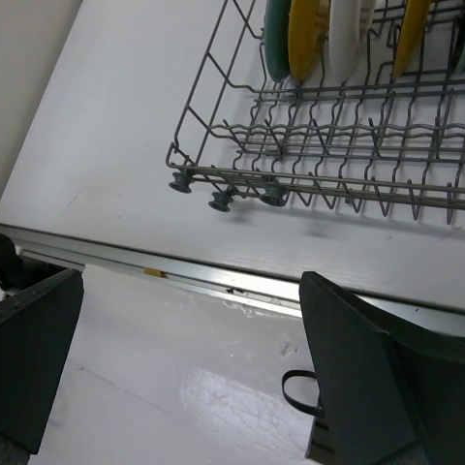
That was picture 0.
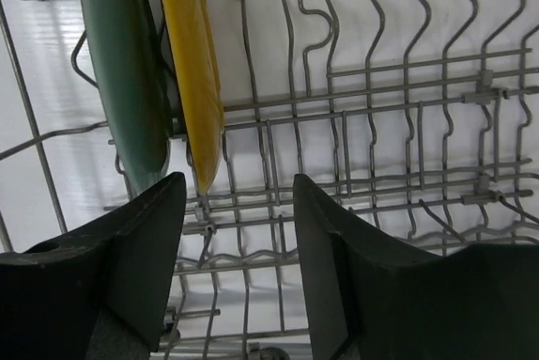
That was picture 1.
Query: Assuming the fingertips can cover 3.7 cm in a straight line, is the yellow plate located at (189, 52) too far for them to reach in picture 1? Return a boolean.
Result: True
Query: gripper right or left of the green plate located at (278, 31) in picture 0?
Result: left
